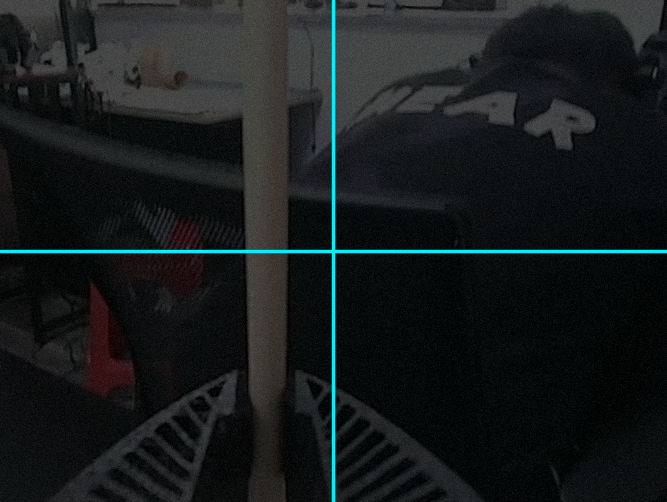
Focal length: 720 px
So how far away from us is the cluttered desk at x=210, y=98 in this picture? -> 87.0 inches
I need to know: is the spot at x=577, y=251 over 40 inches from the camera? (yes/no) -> no
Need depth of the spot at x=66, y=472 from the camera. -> 18.6 inches
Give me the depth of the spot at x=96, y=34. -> 111.6 inches
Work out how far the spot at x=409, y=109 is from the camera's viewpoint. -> 31.3 inches
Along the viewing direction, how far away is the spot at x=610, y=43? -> 36.2 inches
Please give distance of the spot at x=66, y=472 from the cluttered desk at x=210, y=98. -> 73.0 inches
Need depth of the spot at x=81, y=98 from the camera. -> 84.8 inches
